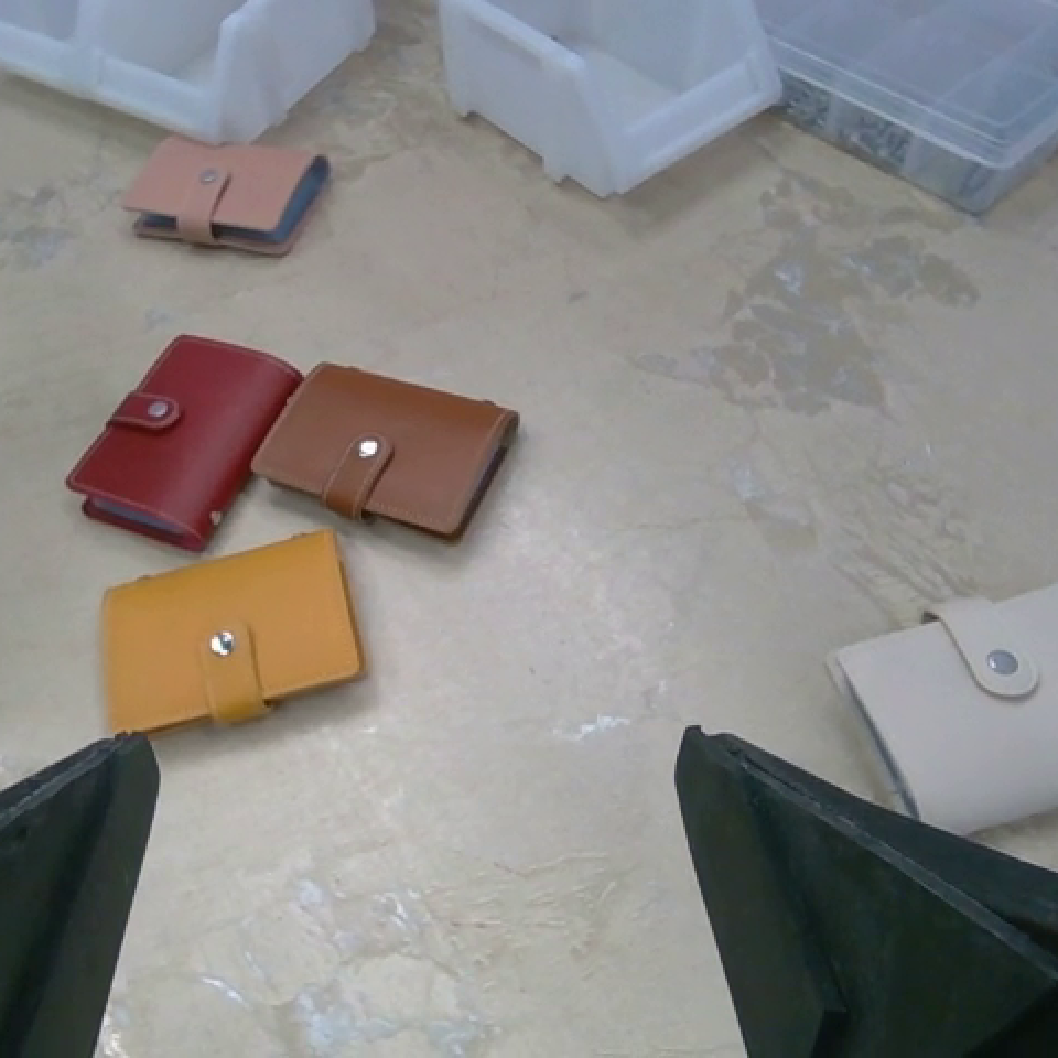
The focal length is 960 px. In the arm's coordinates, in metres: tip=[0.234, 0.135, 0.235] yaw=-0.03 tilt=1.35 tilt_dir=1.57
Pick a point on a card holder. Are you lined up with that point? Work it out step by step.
Card holder: pixel (228, 633)
Where the gripper would land if lowered straight down: (505, 1016)
Gap right in the image ≈ -0.102 m
Gap up in the image ≈ 0.141 m
Image right, in the arm's axes = (cos(yaw), sin(yaw)) = (cos(-0.03), sin(-0.03)) = (1.000, -0.030)
Image up, in the arm's axes = (-sin(yaw), cos(yaw)) = (0.030, 1.000)
Move = gap right × image right + gap up × image up = -0.102 × (1.000, -0.030) + 0.141 × (0.030, 1.000) = (-0.098, 0.144) m
New position = tip + move = (0.234, 0.135) + (-0.098, 0.144) = (0.136, 0.279) m
Distance to move = √((-0.098)² + 0.144²) = 0.174 m
Lined up (within 0.02 m)? 0.174 ≥ 0.02, so no
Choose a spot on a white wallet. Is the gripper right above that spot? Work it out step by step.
White wallet: pixel (1019, 704)
Where the gripper would land if lowered straight down: (505, 1016)
Gap right in the image ≈ 0.191 m
Gap up in the image ≈ 0.090 m
Image right, in the arm's axes = (cos(yaw), sin(yaw)) = (cos(-0.03), sin(-0.03)) = (1.000, -0.030)
Image up, in the arm's axes = (-sin(yaw), cos(yaw)) = (0.030, 1.000)
Move = gap right × image right + gap up × image up = 0.191 × (1.000, -0.030) + 0.090 × (0.030, 1.000) = (0.194, 0.084) m
New position = tip + move = (0.234, 0.135) + (0.194, 0.084) = (0.428, 0.219) m
Distance to move = √(0.194² + 0.084²) = 0.211 m
Lined up (within 0.02 m)? 0.211 ≥ 0.02, so no
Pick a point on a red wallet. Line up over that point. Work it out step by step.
Red wallet: pixel (162, 472)
Where the gripper would land if lowered straight down: (505, 1016)
Gap right in the image ≈ -0.145 m
Gap up in the image ≈ 0.232 m
Image right, in the arm's axes = (cos(yaw), sin(yaw)) = (cos(-0.03), sin(-0.03)) = (1.000, -0.030)
Image up, in the arm's axes = (-sin(yaw), cos(yaw)) = (0.030, 1.000)
Move = gap right × image right + gap up × image up = -0.145 × (1.000, -0.030) + 0.232 × (0.030, 1.000) = (-0.138, 0.236) m
New position = tip + move = (0.234, 0.135) + (-0.138, 0.236) = (0.096, 0.371) m
Distance to move = √((-0.138)² + 0.236²) = 0.273 m
Lined up before the move (within 0.02 m)? 0.273 ≥ 0.02, so no
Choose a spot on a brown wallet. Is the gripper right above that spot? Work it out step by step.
Brown wallet: pixel (389, 446)
Where the gripper would land if lowered straight down: (505, 1016)
Gap right in the image ≈ -0.037 m
Gap up in the image ≈ 0.233 m
Image right, in the arm's axes = (cos(yaw), sin(yaw)) = (cos(-0.03), sin(-0.03)) = (1.000, -0.030)
Image up, in the arm's axes = (-sin(yaw), cos(yaw)) = (0.030, 1.000)
Move = gap right × image right + gap up × image up = -0.037 × (1.000, -0.030) + 0.233 × (0.030, 1.000) = (-0.030, 0.234) m
New position = tip + move = (0.234, 0.135) + (-0.030, 0.234) = (0.204, 0.369) m
Distance to move = √((-0.030)² + 0.234²) = 0.236 m
Lined up (within 0.02 m)? 0.236 ≥ 0.02, so no
